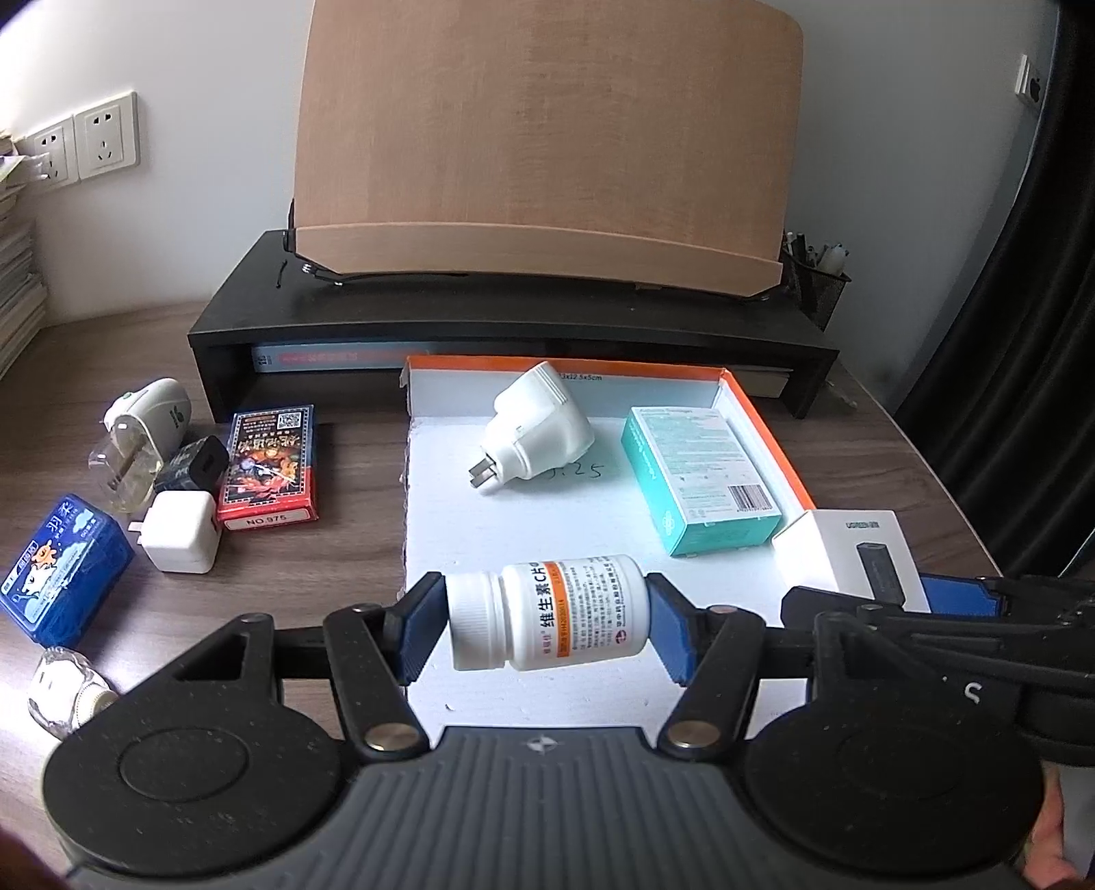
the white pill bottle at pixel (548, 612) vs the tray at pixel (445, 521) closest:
the white pill bottle
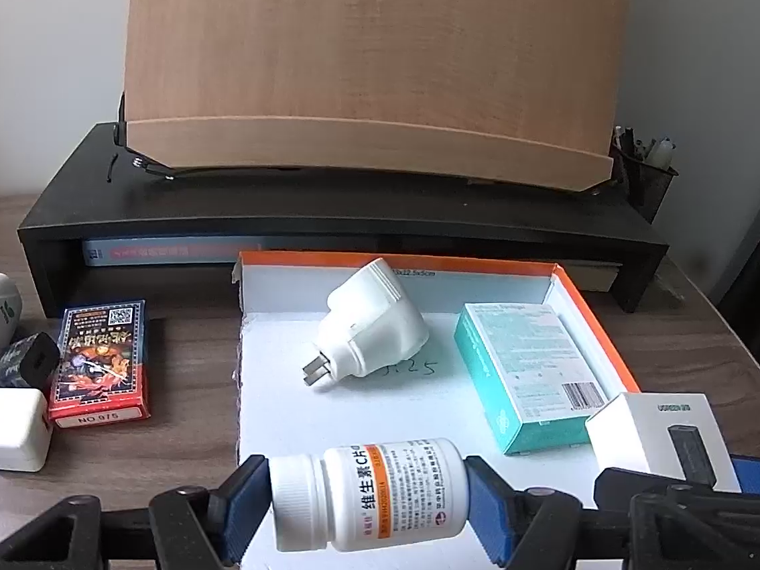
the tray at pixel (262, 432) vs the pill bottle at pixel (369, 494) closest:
the pill bottle
